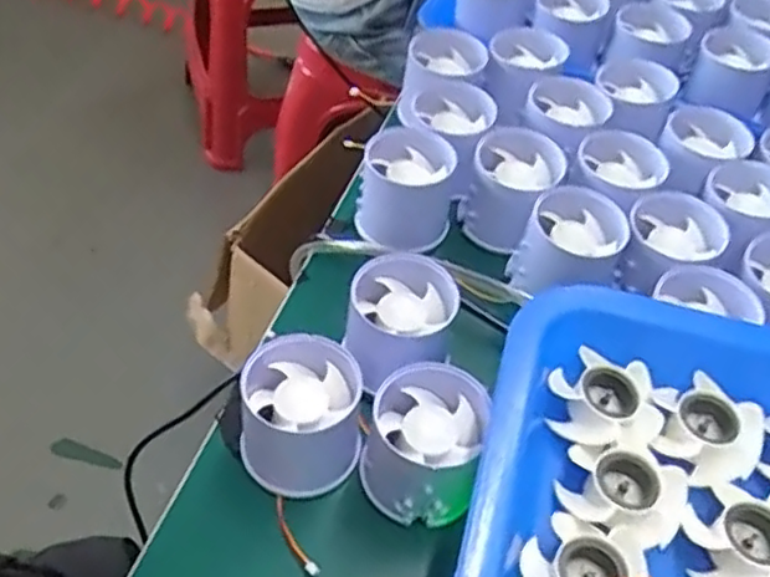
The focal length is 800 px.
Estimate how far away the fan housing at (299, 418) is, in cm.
36.3
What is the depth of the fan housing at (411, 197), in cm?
47.1
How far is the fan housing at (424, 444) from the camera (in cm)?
35.6
